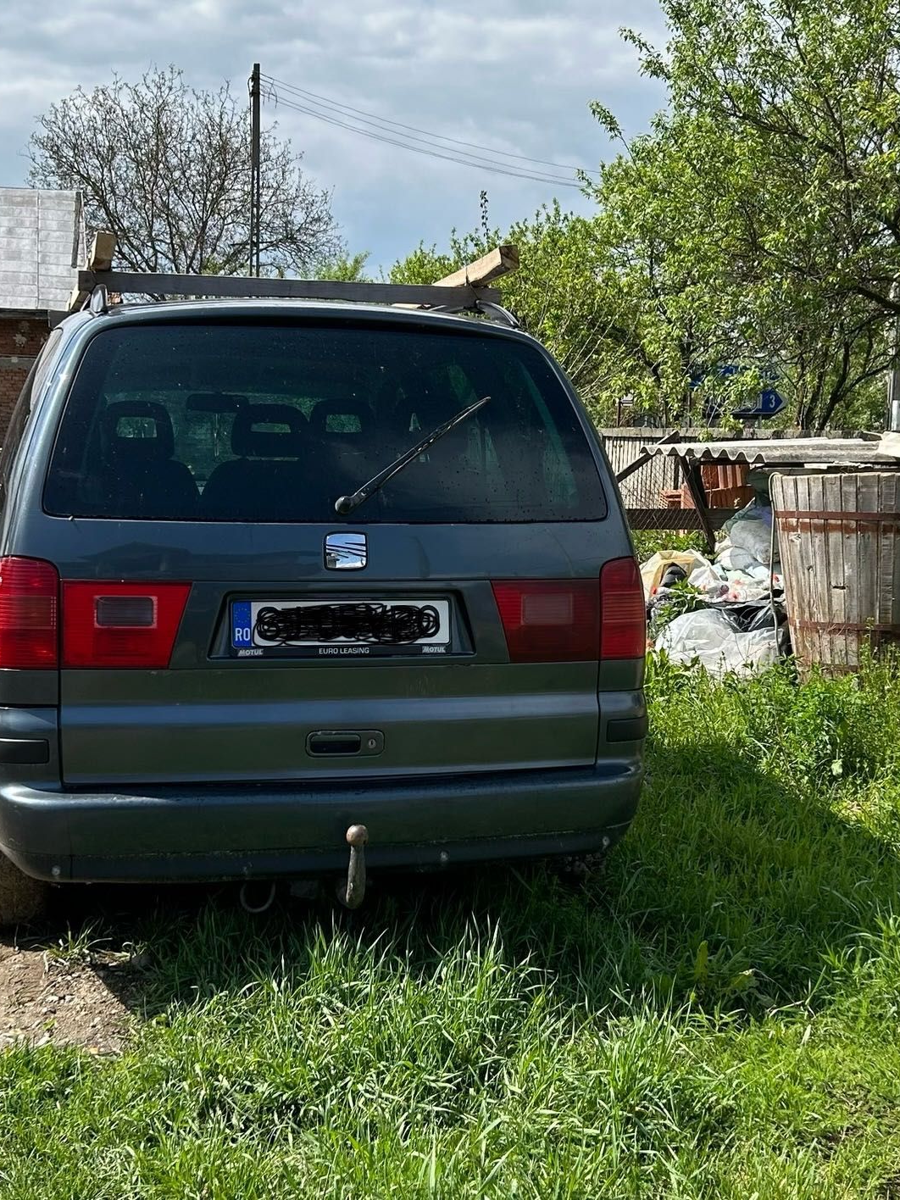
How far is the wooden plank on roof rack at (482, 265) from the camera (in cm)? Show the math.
Opposite edges: (441, 286), (514, 246)
Actual size ≈ 29.4 cm
Apparent size = √((514 − 441)² + (286 − 246)²) = 83 px
Focal length ≈ 1350 px
Distance from the camera = focal length × actual size / apparent size = 1350 × 29.4 / 83 = 478.2 cm
